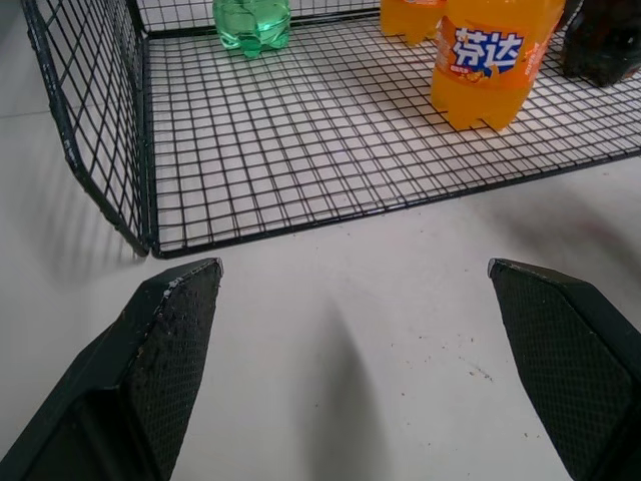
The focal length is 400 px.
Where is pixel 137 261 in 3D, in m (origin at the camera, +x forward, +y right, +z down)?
(0.181, -0.084, 0.009)

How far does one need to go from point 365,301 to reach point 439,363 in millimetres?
39

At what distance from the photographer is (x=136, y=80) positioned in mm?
289

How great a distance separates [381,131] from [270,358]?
167mm

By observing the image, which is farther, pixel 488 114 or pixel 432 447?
pixel 488 114

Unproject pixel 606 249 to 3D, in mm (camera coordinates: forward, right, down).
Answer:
(191, 140, 3)

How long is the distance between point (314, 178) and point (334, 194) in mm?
17

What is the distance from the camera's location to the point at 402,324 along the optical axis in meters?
0.16

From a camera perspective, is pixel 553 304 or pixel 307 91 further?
pixel 307 91

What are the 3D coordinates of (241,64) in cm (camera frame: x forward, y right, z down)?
(31.6, -6.3, -14.3)

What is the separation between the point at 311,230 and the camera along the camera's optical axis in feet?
0.64

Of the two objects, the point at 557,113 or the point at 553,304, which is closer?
the point at 553,304

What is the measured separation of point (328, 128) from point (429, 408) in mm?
180

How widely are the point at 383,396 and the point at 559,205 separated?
0.485 ft

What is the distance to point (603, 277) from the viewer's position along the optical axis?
0.18 meters

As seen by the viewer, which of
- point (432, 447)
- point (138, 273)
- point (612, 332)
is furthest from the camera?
point (138, 273)

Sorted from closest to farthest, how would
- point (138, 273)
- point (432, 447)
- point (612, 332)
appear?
point (612, 332), point (432, 447), point (138, 273)

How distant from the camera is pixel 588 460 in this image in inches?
2.52

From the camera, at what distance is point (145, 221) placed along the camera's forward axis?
0.20 meters

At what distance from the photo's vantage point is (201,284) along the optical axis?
0.09 metres

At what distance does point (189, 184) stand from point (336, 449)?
155 mm

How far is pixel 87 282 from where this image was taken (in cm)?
17.3

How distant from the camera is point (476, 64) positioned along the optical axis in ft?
0.73
